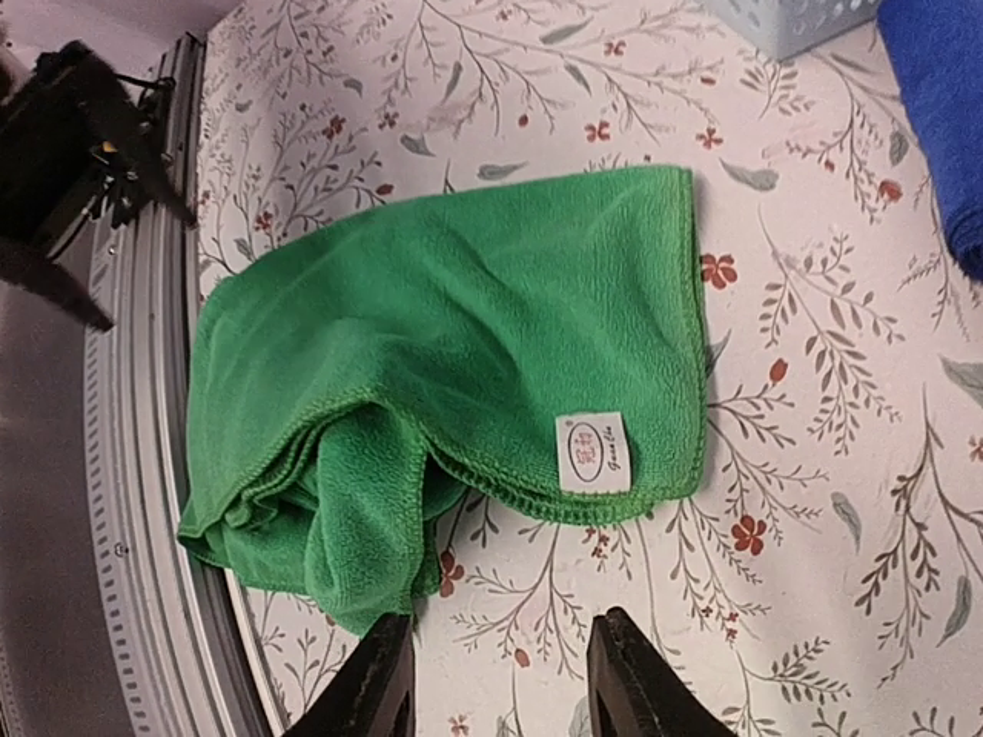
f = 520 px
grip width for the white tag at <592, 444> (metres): 0.024
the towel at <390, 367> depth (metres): 0.173
